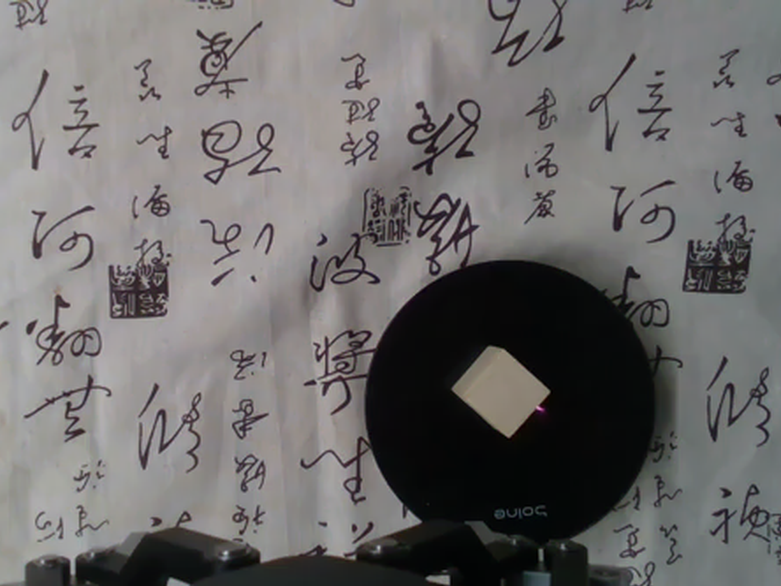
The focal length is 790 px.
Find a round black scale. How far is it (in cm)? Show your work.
Pixel: (537, 483)
Edge pixels: (371, 369), (654, 424)
Apparent size = √((654 − 371)² + (424 − 369)²) = 288 px
True size ≈ 14.9 cm
Distance = focal length × true size / apparent size = 790 × 14.9 / 288 = 40.9 cm
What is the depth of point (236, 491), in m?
0.422
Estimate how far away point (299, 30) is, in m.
0.408
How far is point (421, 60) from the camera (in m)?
0.409
